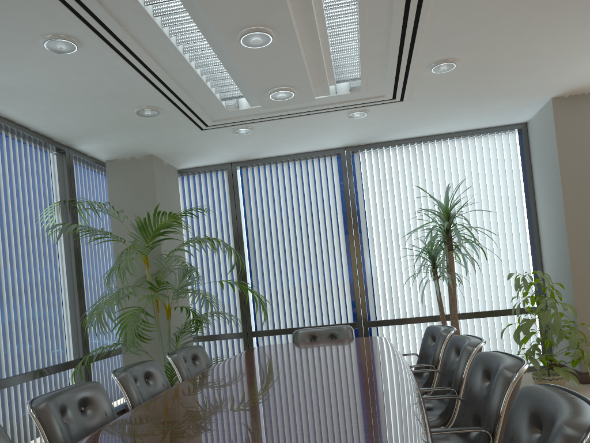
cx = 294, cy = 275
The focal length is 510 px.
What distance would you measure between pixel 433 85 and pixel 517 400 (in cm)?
366

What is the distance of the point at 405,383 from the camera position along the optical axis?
261cm

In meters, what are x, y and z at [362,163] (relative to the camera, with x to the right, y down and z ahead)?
(0.88, -1.46, 6.64)

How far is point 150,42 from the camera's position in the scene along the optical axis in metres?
3.44

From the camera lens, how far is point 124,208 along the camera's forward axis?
607 cm

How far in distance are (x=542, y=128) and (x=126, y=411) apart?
5813 mm

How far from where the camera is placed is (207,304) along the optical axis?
15.5ft

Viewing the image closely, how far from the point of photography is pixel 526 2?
11.2ft

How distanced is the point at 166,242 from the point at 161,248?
0.63 feet

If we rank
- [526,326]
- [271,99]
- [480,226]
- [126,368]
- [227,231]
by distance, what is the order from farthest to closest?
[227,231] > [480,226] > [526,326] > [271,99] > [126,368]

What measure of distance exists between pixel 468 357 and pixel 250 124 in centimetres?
339

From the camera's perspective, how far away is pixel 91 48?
345 centimetres

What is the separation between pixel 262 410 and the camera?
2312mm

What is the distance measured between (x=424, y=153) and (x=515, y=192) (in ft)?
4.04

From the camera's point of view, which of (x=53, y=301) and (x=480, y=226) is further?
(x=480, y=226)

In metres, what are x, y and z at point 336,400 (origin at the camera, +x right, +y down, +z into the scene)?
(0.20, 0.58, 2.37)

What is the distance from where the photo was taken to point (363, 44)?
3747mm

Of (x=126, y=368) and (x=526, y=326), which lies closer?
(x=126, y=368)

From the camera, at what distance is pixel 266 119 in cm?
516

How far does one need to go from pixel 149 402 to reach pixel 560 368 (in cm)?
400

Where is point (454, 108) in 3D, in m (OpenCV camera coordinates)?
(1.70, -1.79, 5.43)

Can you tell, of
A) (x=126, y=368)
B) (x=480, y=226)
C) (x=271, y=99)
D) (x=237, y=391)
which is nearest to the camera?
(x=237, y=391)

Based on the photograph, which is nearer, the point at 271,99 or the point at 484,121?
the point at 271,99
